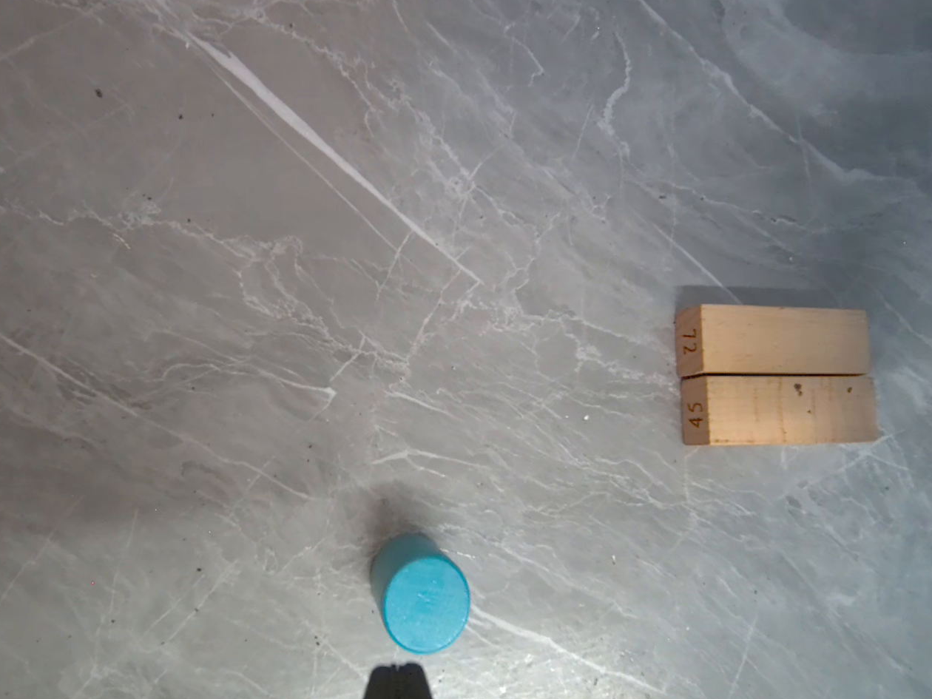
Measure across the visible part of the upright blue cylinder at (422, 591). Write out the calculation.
Physical size ≈ 2.8 cm
Edge pixels: (379, 607), (465, 577)
Size in pixels = √((465 − 379)² + (607 − 577)²) = 91 px
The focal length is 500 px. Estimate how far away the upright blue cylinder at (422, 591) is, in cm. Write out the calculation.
Depth = focal length × physical size ÷ size in pixels = 500 × 2.8 ÷ 91 = 15.4 cm
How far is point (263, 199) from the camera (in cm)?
18.3
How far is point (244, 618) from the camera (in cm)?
17.4
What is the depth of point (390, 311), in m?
0.19
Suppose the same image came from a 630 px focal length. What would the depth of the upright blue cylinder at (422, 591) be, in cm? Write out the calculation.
Depth = focal length × physical size ÷ size in pixels = 630 × 2.8 ÷ 91 = 19.4 cm
